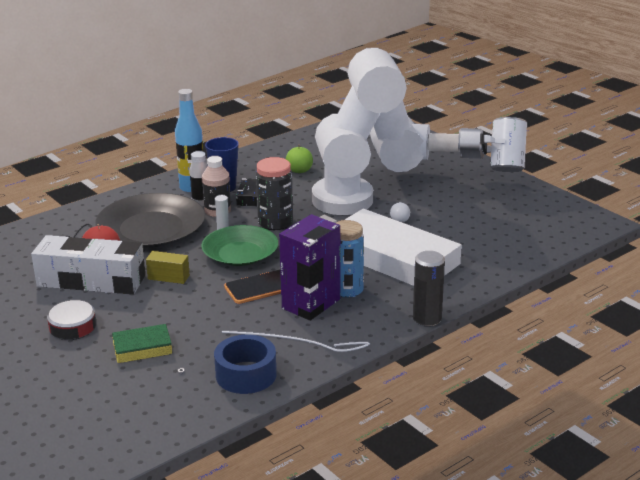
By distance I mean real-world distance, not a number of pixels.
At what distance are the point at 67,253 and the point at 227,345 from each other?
42.0cm

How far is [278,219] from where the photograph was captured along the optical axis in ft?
7.336

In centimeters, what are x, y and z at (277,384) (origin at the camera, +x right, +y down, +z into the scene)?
(-7.1, 24.3, 179.3)

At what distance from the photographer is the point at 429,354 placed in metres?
3.357

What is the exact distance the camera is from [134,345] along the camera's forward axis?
1.853 metres

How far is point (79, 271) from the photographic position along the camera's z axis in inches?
80.13

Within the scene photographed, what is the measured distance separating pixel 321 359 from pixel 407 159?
0.670m

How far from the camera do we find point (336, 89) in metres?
5.303

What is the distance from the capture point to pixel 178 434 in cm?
168.5

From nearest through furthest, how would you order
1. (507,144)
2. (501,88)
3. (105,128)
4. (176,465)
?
1. (176,465)
2. (507,144)
3. (105,128)
4. (501,88)

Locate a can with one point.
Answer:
(512, 146)

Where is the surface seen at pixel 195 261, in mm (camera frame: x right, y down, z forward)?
(-250, 43, 2147)

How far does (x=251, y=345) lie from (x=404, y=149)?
0.714 m

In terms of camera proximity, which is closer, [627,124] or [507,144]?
[507,144]

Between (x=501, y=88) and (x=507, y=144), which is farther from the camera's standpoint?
(x=501, y=88)

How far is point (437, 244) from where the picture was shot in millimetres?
2104

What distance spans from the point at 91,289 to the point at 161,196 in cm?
36.6

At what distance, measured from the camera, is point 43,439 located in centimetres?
167.8
